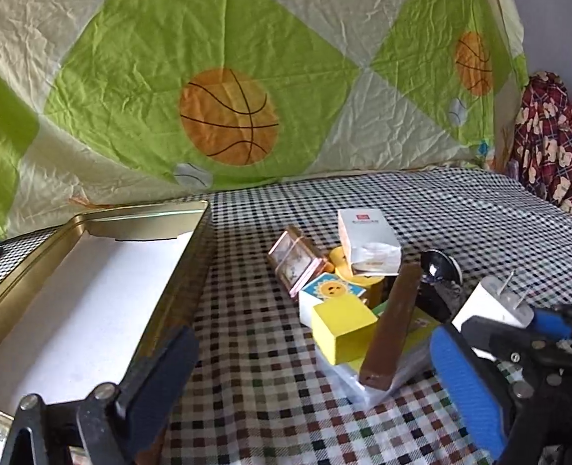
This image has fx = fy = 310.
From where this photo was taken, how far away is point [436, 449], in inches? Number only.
4.7
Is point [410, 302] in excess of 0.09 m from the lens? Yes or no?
Yes
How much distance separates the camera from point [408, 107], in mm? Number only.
524
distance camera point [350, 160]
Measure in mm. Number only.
544
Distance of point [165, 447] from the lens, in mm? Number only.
131
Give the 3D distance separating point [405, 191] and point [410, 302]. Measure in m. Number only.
0.367
